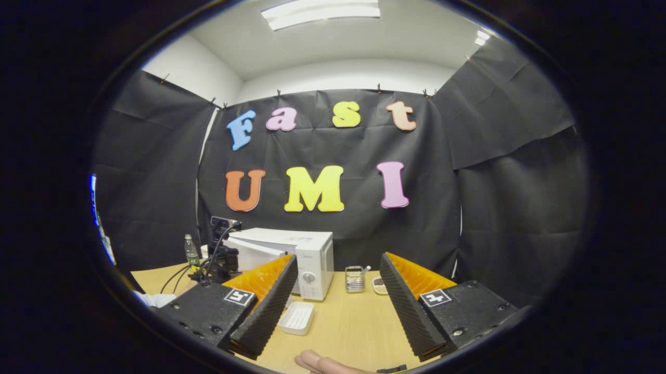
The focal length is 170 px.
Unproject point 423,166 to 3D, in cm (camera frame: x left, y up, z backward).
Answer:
(-53.7, 16.6, -90.0)

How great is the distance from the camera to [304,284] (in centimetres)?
46.4

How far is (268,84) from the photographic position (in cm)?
151.6

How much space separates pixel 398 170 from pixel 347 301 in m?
0.799

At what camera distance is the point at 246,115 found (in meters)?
1.041

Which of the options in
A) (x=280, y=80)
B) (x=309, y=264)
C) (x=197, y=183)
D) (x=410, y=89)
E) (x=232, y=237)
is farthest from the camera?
(x=280, y=80)

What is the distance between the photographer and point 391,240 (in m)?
0.862

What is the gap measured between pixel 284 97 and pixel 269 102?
5.10 inches

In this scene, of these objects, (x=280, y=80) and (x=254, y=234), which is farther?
(x=280, y=80)

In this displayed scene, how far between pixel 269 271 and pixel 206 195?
1.137 metres

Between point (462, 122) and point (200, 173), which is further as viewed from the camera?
point (200, 173)

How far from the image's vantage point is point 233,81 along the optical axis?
4.938 ft

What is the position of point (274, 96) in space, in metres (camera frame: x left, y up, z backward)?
(0.499, 0.877, -1.101)

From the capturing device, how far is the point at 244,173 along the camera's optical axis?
0.985 metres

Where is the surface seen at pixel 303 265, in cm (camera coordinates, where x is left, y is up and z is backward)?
(9.9, -26.9, -47.1)

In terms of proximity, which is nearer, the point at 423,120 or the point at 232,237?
the point at 232,237

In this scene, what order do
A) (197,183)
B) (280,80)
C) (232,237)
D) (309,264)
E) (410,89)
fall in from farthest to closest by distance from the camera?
(280,80) > (410,89) > (197,183) > (232,237) > (309,264)

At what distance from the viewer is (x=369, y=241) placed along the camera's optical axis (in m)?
0.876

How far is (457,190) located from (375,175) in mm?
534

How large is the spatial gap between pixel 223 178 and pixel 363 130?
39.69 inches

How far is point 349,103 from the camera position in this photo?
104.5 cm

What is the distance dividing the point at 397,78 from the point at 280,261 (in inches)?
73.94

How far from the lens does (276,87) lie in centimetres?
147.1
